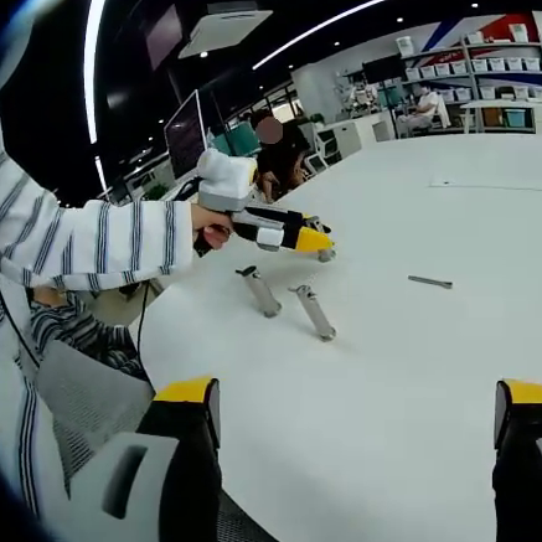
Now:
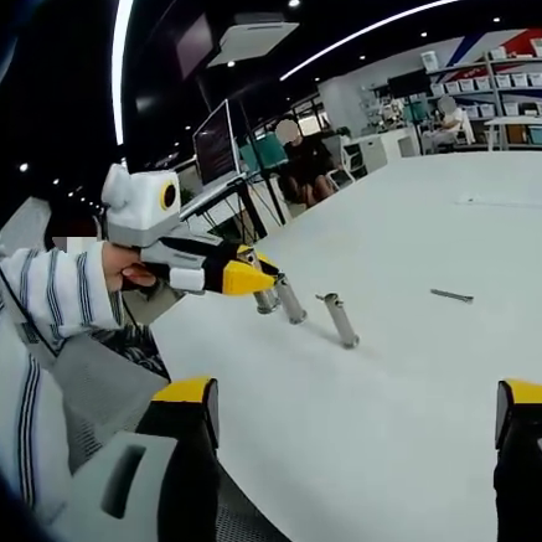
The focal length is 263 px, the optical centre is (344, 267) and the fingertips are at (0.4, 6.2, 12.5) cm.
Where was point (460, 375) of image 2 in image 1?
[444, 367]
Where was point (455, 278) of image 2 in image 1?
[433, 263]
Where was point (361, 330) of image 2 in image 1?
[336, 323]
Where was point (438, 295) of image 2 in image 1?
[417, 282]
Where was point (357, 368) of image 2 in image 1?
[338, 363]
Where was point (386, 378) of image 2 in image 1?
[367, 373]
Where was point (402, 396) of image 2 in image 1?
[385, 391]
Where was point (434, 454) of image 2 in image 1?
[424, 452]
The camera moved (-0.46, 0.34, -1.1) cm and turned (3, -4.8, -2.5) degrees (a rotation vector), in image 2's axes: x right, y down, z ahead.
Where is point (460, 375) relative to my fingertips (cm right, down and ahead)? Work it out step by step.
Same point in image 1: (444, 367)
Lens distortion: too large to triangulate
Depth by eye ≈ 19.1 cm
Right of the camera ≈ 9.7 cm
Down from the camera ≈ 8.9 cm
Offset = (right, down, depth) - fingertips = (9.7, 8.9, 19.1) - (0.4, 6.2, 12.5) = (9.3, 2.7, 6.6) cm
Between the fingers? no
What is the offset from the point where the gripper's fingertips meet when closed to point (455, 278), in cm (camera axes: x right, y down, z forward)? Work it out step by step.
Same point in image 1: (433, 263)
Lens distortion: small
With the camera's turn undone = (433, 263) rotated by (-3, 4.8, 2.5) degrees = (458, 281)
Parallax in x = 458 - 455 = 3 px, too small to triangulate
Depth by eye ≈ 30.2 cm
Right of the camera ≈ 13.6 cm
Down from the camera ≈ 1.3 cm
Offset = (right, down, depth) - fingertips = (13.6, 1.3, 30.2) - (0.4, 6.2, 12.5) = (13.2, -4.9, 17.7) cm
Between the fingers? no
